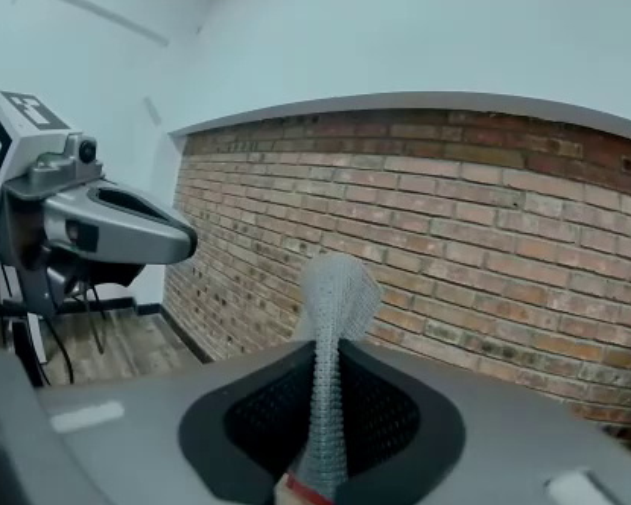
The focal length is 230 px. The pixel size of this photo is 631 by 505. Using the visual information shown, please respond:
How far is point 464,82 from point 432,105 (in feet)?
0.420

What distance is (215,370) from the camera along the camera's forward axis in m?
0.074

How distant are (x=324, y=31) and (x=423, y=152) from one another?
62.1 centimetres

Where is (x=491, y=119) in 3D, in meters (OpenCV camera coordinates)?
(0.512, -0.382, 0.488)

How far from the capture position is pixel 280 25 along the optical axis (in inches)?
30.93

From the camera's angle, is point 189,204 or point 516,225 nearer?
point 516,225

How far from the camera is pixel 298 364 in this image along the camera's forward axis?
0.283 feet

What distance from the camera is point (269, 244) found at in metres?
0.994

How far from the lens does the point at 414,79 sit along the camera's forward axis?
481mm

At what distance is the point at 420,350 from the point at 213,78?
168.6cm

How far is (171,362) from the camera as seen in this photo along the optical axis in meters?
1.261

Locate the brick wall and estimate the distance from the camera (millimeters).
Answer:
(484,230), 530 millimeters

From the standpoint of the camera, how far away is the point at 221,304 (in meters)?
1.218

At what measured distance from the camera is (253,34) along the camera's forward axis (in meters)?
0.902

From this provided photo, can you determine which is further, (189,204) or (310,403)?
(189,204)

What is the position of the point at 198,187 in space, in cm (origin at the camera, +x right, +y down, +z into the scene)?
(-78.0, -41.4, 139.6)

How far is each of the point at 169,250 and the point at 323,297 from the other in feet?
0.354

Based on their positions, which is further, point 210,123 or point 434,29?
point 210,123
